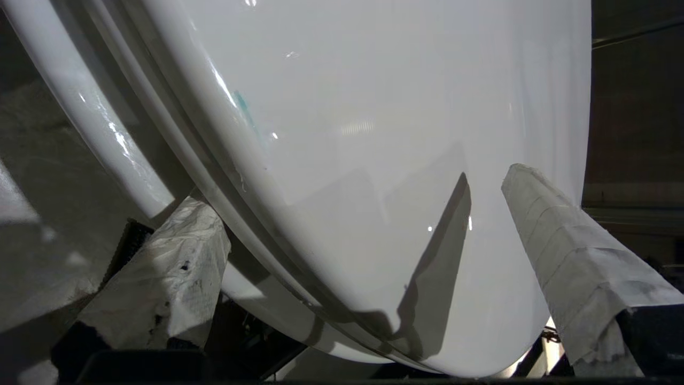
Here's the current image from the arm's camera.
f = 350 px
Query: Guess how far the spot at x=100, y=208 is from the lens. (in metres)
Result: 0.446 metres or so.
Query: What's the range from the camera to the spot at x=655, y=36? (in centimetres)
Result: 114.7 centimetres or so.
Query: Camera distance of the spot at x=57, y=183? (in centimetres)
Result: The camera is 41.6 centimetres from the spot at x=57, y=183.
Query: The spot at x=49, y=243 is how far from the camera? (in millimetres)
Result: Approximately 410 millimetres.
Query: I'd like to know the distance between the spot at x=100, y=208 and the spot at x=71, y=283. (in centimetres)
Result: It's about 9.7 centimetres.
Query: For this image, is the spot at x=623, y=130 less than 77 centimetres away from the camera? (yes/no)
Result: No.
